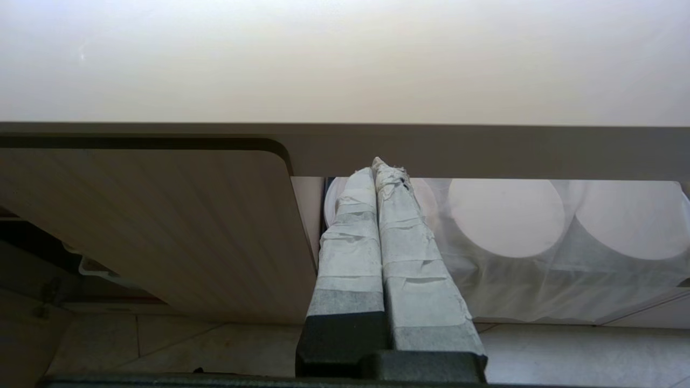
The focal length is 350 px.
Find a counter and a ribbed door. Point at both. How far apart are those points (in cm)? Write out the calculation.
Counter: pixel (345, 60), depth ≈ 35.3 cm
Ribbed door: pixel (178, 215), depth ≈ 46.1 cm
Difference across the image ≈ 28.0 cm
Depth difference = 46.1 − 35.3 = 10.8 cm
Distance = √(difference across the image² + depth difference²) = √(28.0² + 10.8²) = 30.0 cm
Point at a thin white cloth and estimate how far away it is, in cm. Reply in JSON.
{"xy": [538, 285], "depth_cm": 71.9}
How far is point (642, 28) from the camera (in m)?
0.383
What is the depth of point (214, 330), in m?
1.070
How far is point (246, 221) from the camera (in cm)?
47.1
